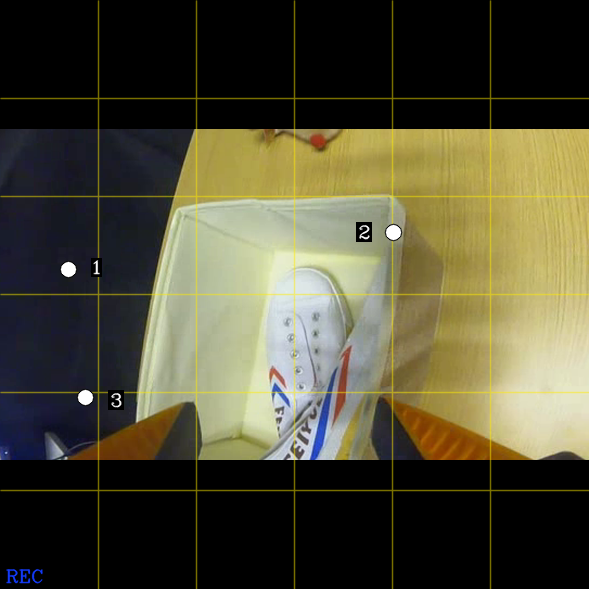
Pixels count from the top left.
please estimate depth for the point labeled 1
80.4 centimeters
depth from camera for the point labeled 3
84.4 centimeters
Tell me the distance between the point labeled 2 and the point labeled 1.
89.8 centimeters
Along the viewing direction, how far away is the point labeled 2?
18.0 centimeters
